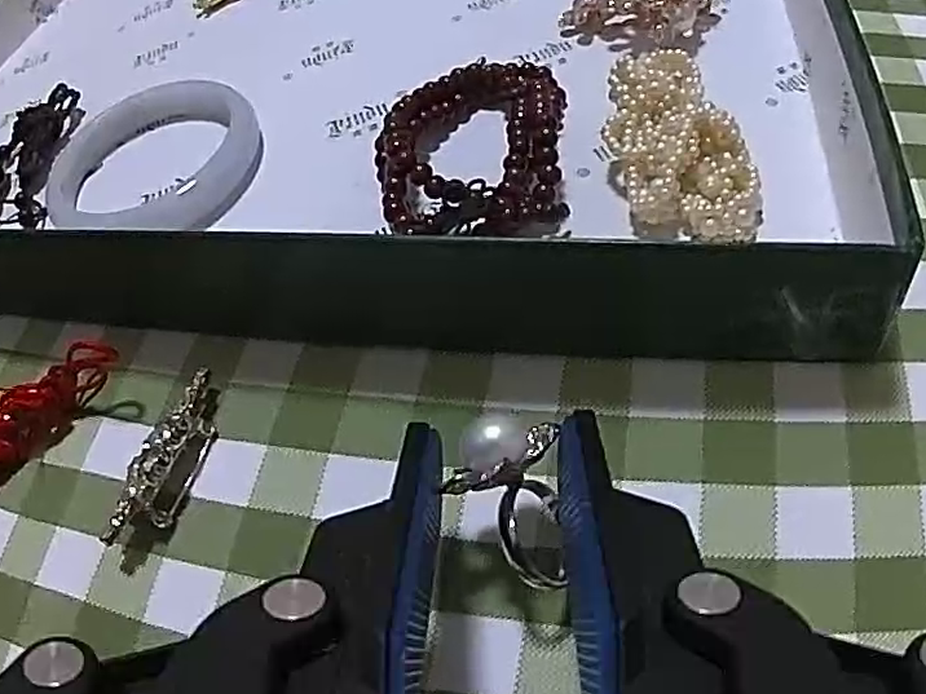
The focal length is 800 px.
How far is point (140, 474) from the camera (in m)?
0.145
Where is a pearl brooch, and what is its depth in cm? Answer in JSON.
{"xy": [680, 151], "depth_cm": 17.9}
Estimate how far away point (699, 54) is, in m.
0.232
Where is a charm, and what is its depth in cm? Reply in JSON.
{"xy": [163, 472], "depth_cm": 14.8}
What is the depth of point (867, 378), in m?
0.151
